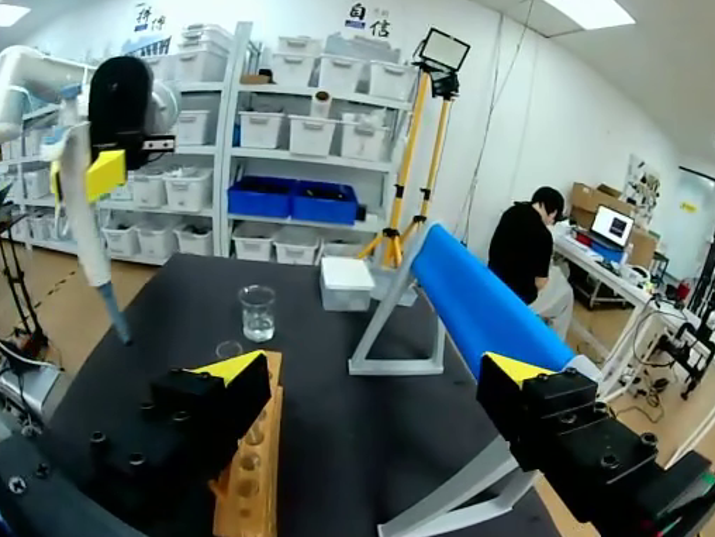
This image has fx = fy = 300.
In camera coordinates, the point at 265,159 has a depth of 7 feet.
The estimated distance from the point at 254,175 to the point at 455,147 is 6 feet.
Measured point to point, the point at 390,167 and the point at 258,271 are 5 feet apart.
